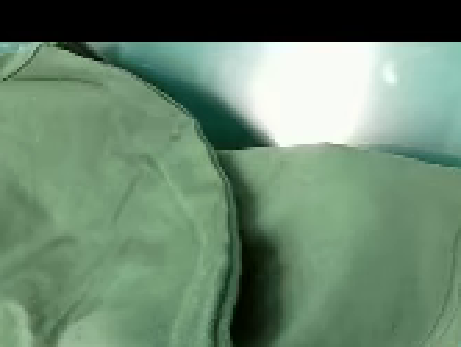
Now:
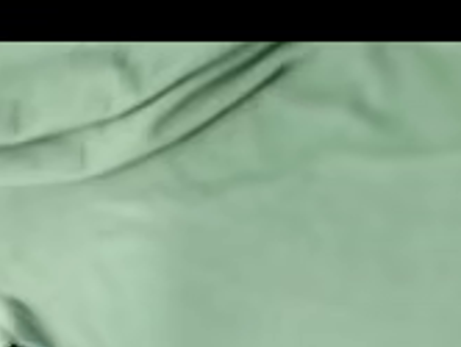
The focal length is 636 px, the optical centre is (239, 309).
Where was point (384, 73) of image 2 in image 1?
out of view
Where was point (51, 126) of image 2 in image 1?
out of view
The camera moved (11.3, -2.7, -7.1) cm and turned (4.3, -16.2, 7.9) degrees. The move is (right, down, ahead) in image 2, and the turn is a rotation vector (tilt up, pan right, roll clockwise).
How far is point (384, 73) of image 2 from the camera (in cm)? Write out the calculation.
Same point in image 1: out of view, so can't triangulate
Depth by eye ≈ 33.2 cm
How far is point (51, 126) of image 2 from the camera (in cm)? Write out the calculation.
Same point in image 1: out of view, so can't triangulate
Depth by eye ≈ 49.5 cm
